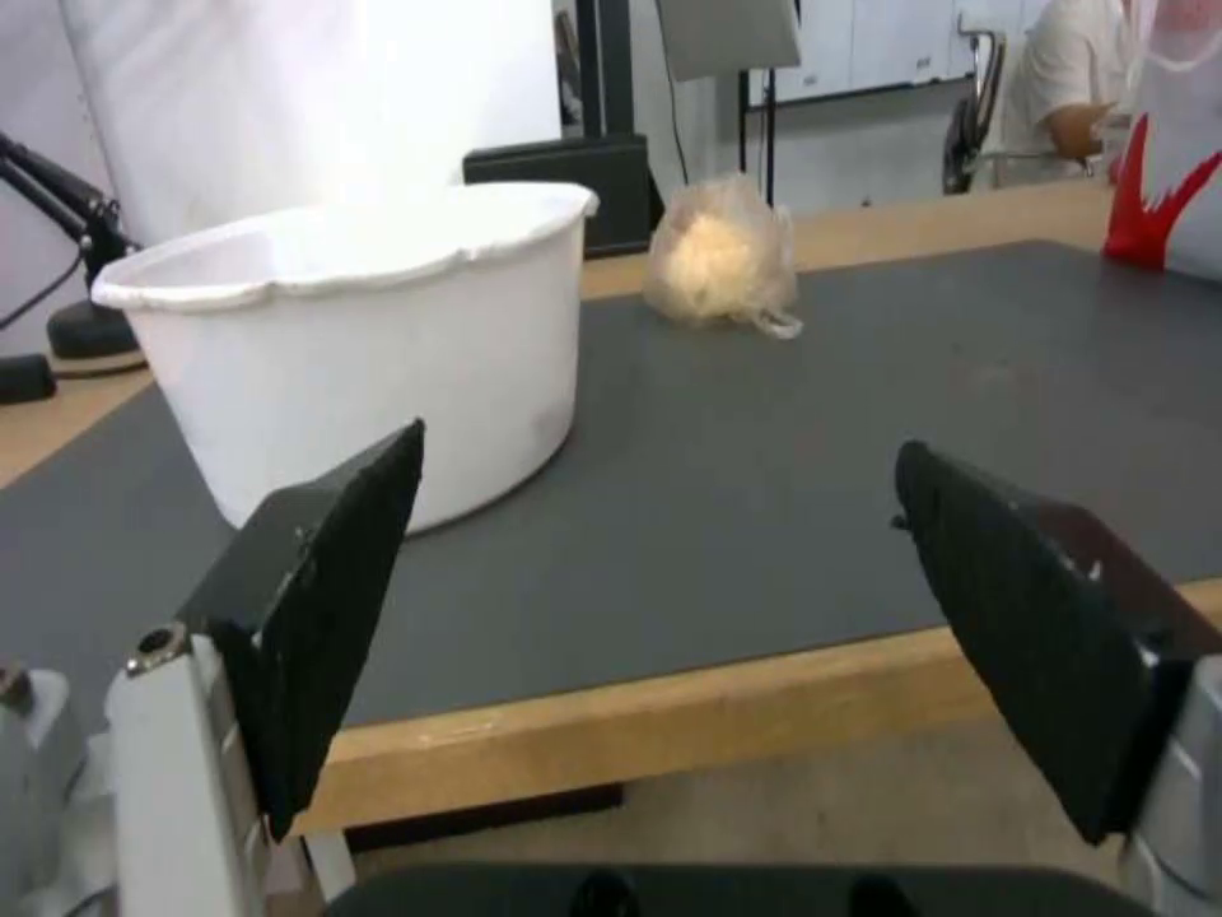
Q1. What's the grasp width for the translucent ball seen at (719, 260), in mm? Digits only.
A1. 108

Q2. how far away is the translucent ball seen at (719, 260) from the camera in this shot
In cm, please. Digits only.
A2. 44.9

